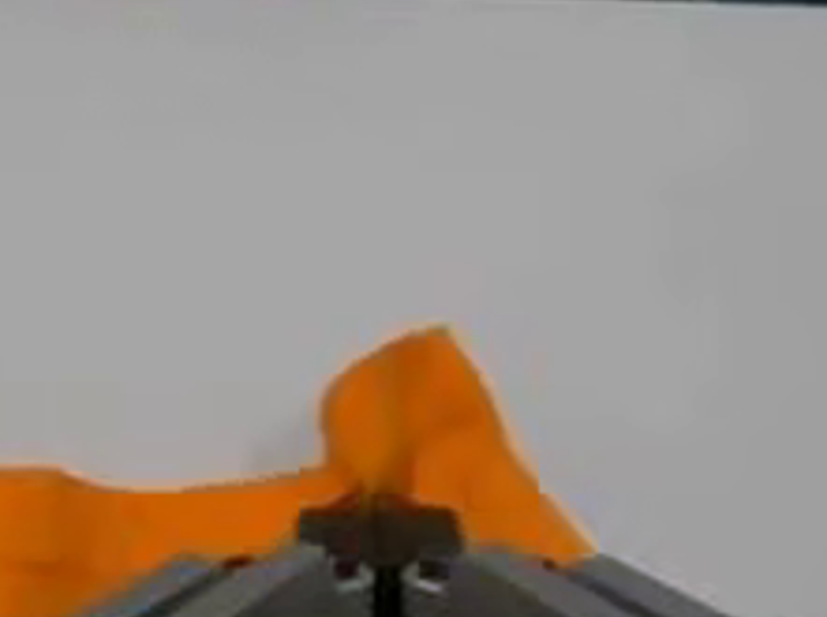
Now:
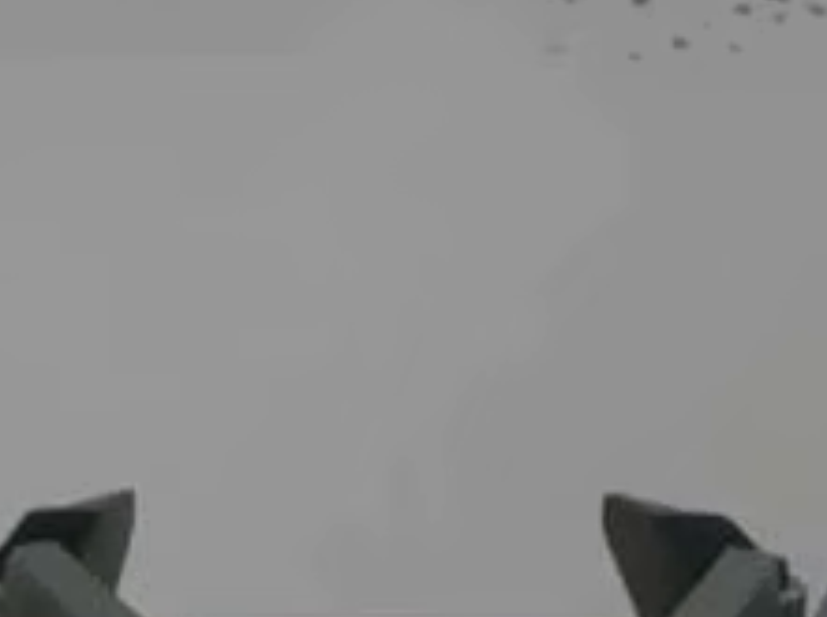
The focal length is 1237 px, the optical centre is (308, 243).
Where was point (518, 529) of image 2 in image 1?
out of view
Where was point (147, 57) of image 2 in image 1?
[173, 414]
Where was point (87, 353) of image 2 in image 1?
out of view
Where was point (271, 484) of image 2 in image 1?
out of view
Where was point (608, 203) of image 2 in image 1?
out of view
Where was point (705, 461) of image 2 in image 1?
out of view
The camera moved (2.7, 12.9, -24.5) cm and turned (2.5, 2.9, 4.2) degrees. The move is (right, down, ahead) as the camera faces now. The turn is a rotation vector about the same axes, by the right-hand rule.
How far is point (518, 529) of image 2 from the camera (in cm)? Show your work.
In image 1: out of view, so can't triangulate
Depth: about 30.6 cm
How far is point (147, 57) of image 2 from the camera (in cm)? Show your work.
In image 1: (173, 414)
Lens distortion: small
With the camera's turn undone = (173, 414) rotated by (-2.5, -2.9, -4.2) degrees = (123, 483)
Parallax in y = 483 - 57 = 426 px
Pixels from centre = 483 - 243 = 240 px
Depth = (focal length * move down - pixels from centre * move ahead) / parallax = (1237 * 12.9 - 240 * (-24.5)) / 426 = (15957.3 - (-5880)) / 426 = 21837.3 / 426 = 51.3 cm
